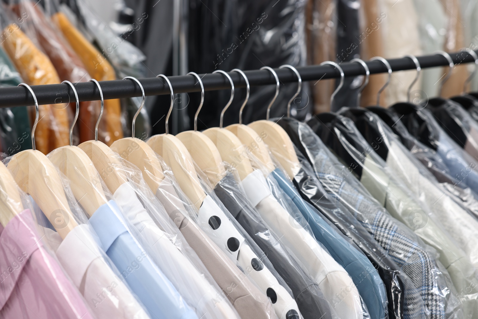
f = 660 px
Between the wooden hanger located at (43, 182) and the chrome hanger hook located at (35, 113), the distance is 10.5 cm.
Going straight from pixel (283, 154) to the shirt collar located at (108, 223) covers 25.8 cm.
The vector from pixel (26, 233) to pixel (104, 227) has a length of 7.5 cm.
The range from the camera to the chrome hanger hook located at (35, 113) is 72.1 cm.
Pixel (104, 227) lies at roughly 64.6 cm from the camera.
